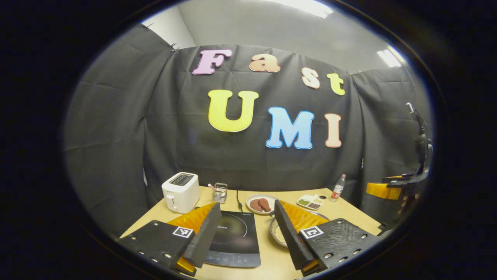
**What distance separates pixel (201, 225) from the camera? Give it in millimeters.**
Depth: 86 mm.

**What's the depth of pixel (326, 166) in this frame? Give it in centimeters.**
Around 91.5 cm.

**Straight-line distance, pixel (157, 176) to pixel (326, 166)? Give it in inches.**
I'd say 58.5 in.

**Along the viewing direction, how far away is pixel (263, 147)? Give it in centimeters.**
I'd estimate 88.4 cm.

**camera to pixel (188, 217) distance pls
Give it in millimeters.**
Roughly 97 mm from the viewpoint.

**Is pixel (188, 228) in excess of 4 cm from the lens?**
Yes

